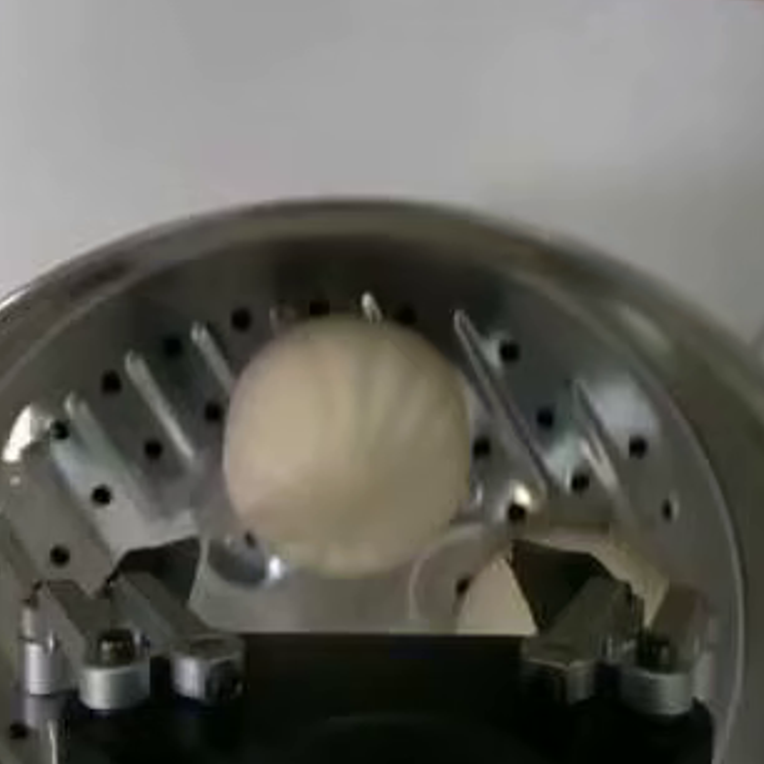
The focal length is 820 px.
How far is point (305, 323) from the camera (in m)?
0.248
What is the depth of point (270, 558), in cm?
28.2
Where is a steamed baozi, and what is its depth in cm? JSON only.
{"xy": [348, 443], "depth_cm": 22.0}
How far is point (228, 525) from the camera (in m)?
0.274
